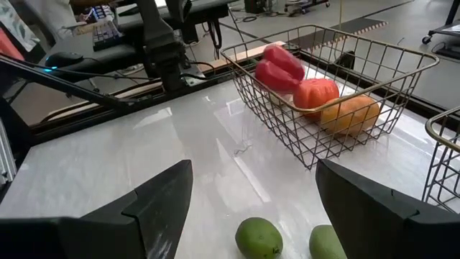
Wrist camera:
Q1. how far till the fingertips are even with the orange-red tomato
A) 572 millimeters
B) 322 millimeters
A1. B

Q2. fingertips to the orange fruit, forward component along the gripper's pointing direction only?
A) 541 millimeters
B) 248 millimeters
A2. B

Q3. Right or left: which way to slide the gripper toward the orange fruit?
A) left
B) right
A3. B

